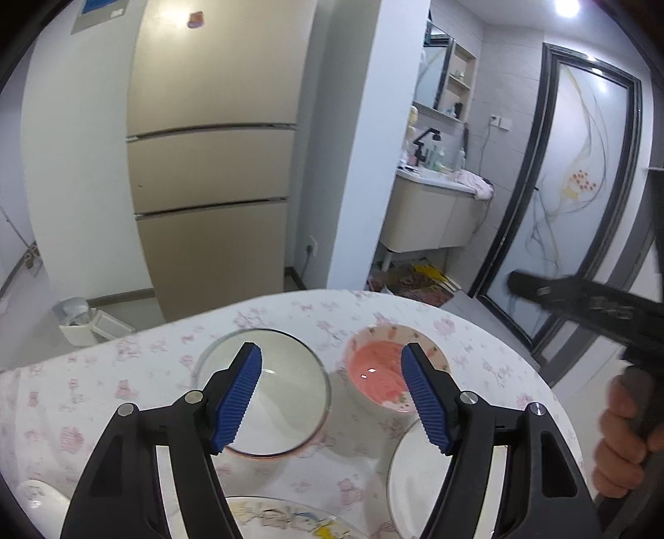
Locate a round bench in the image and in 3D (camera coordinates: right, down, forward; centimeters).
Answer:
(490, 357), at (26.6, 13.0, 35.5)

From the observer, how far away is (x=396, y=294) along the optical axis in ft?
5.528

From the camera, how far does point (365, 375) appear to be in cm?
29.4

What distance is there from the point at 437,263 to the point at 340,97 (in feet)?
5.183

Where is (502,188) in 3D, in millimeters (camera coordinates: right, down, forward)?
(1166, -624, 1380)

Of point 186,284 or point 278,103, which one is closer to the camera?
point 278,103

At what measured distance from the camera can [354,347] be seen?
10.98 inches

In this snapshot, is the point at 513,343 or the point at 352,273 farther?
the point at 513,343

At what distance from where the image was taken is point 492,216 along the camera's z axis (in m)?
1.497

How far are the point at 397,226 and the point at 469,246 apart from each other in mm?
870

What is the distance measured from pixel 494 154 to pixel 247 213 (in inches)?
65.49

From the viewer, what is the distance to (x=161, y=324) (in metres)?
1.157

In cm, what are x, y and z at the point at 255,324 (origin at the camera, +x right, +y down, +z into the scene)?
(-10.9, 6.4, 34.7)

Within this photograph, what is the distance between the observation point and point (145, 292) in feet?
4.090

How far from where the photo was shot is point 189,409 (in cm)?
6.5

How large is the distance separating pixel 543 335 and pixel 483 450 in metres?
1.907

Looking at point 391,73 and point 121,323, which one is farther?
point 121,323

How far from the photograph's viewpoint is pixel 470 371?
1.076 feet
